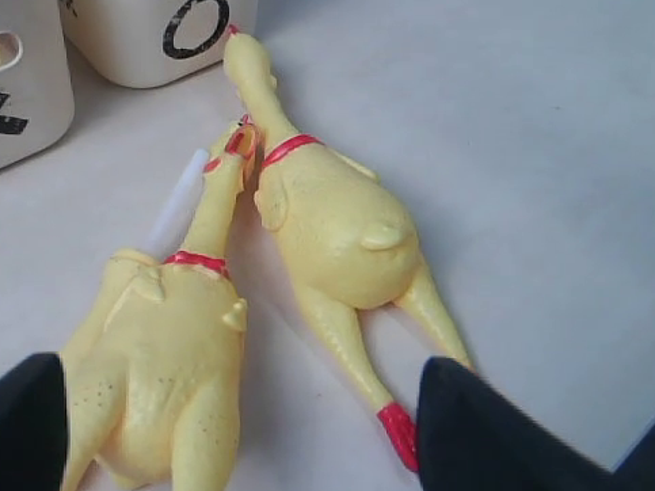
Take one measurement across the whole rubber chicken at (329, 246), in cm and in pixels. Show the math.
Physical size ≈ 8.2 cm
Endpoints: (287, 265), (407, 213)
Apparent size = sqrt((407 - 287)^2 + (265 - 213)^2) = 131 px
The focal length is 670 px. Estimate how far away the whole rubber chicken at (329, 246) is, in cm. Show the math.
Depth = focal length * physical size / apparent size = 670 * 8.2 / 131 = 41.9 cm
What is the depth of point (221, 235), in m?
0.436
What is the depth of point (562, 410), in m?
0.401
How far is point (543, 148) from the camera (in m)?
0.540
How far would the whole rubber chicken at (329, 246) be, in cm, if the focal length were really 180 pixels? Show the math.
Depth = focal length * physical size / apparent size = 180 * 8.2 / 131 = 11.3 cm
